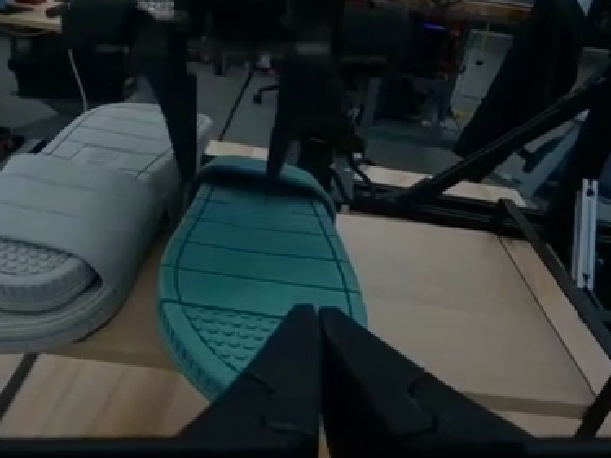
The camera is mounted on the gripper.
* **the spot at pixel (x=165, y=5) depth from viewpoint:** 287 mm
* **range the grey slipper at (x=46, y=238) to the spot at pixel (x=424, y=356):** 239 mm
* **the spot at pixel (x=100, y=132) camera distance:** 403 mm
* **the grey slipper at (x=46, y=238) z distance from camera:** 290 mm
